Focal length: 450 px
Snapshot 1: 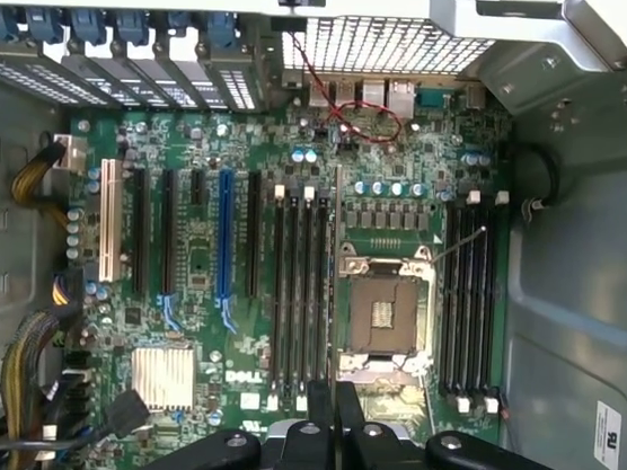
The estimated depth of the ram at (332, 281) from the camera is 33 cm.
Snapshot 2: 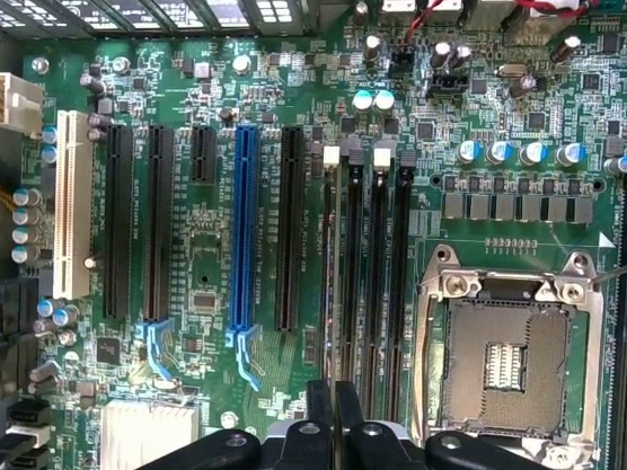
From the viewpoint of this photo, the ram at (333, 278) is 20 cm away.
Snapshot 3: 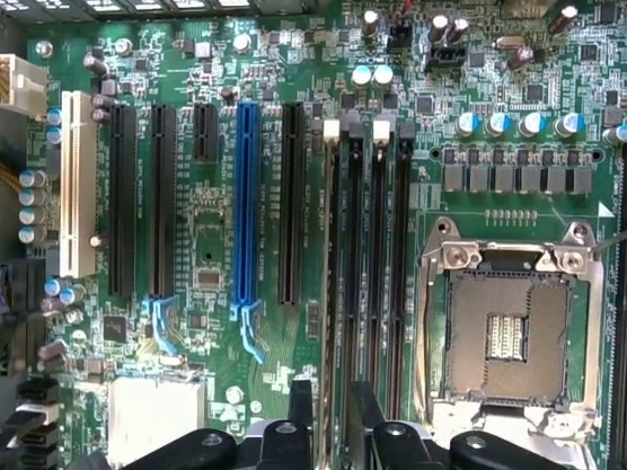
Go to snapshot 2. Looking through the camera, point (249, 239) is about 20 cm away.
